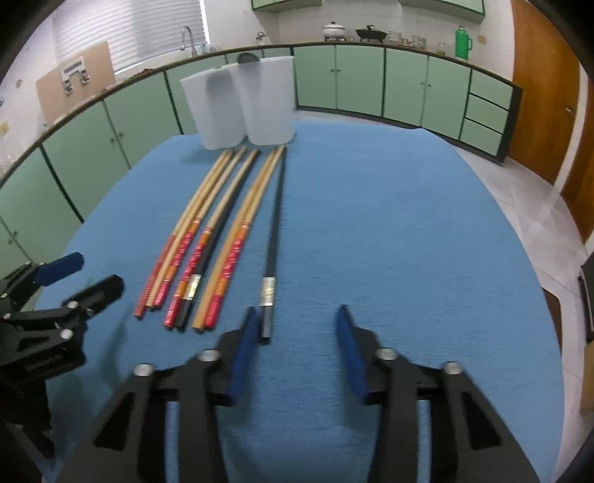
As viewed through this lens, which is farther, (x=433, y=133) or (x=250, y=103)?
(x=433, y=133)

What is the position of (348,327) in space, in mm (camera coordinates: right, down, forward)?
(23, 34, 99)

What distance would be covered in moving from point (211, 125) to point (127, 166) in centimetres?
126.0

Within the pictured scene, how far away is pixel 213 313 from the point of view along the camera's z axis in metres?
0.129

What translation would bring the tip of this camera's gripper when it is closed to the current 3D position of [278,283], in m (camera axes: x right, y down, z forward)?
(-0.013, -0.017, 0.016)

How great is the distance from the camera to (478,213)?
17.4 cm

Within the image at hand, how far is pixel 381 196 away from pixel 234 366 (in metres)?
0.183

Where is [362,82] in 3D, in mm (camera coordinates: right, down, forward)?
(594, -1542, 1574)

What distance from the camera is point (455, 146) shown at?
1.457 meters

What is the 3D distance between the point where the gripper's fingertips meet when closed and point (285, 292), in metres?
0.018

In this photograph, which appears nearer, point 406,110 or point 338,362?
point 338,362

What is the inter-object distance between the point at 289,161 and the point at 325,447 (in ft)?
0.869

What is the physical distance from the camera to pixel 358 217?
0.179 meters

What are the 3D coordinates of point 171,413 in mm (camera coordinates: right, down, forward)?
(-71, 91, 89)

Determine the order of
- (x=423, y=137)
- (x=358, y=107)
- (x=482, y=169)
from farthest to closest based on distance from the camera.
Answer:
(x=358, y=107)
(x=482, y=169)
(x=423, y=137)

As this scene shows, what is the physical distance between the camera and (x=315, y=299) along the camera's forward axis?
0.135 meters

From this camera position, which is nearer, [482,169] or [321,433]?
[321,433]

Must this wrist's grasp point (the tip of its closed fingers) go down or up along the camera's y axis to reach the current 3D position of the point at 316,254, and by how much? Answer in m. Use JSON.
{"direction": "up", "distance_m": 0.035}

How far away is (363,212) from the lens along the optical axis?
183 mm

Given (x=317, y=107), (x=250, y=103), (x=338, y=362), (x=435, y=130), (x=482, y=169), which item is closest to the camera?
(x=338, y=362)

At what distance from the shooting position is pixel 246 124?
0.273 meters

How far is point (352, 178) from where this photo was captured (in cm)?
21.7

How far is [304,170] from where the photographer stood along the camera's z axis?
0.234 meters

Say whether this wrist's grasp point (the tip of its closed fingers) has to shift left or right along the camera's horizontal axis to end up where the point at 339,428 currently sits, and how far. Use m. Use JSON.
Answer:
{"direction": "right", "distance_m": 0.020}

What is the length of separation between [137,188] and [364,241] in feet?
1.045

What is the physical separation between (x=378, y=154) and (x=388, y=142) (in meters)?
0.054

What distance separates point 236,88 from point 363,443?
1.152ft
